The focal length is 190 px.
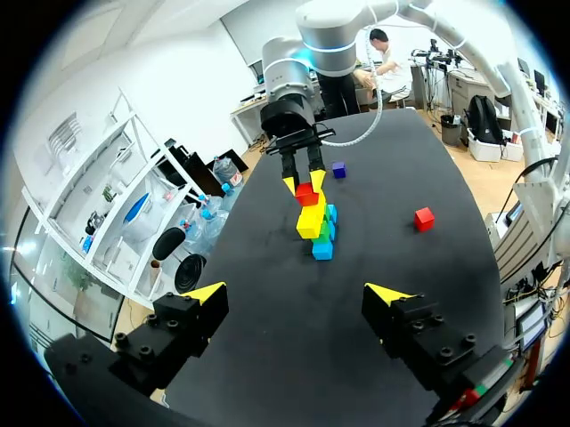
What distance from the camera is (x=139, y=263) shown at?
1019 mm

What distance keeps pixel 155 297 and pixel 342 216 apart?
1526mm

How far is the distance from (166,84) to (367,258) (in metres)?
2.750

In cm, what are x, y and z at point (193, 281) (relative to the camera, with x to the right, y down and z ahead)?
(-63.1, 40.4, 101.3)

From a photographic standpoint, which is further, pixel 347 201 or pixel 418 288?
pixel 347 201

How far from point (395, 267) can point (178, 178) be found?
1.961 m

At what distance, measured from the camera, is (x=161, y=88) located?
4.801 feet

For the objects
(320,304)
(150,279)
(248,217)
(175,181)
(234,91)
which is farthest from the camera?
(234,91)

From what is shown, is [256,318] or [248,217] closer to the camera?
[256,318]

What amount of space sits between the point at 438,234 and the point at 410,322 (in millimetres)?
308

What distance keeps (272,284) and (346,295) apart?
149 mm

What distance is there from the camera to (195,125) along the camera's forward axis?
2036 mm

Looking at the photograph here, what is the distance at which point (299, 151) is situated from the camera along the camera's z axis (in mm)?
670

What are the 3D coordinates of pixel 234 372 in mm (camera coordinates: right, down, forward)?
(-111, 291, 250)

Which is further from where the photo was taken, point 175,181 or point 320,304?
point 175,181

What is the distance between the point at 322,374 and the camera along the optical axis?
0.210 metres

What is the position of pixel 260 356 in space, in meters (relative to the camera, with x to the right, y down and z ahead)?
(-0.059, 0.247, 0.263)

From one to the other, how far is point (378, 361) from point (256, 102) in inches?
115.62

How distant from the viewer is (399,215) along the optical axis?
0.340 m

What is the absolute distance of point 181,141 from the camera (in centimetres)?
189.8

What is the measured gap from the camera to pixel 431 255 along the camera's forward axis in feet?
0.854

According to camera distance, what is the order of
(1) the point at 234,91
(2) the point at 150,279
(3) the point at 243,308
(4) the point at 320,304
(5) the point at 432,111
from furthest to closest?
(1) the point at 234,91
(5) the point at 432,111
(2) the point at 150,279
(3) the point at 243,308
(4) the point at 320,304

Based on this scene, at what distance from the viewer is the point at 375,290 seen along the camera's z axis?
0.093m
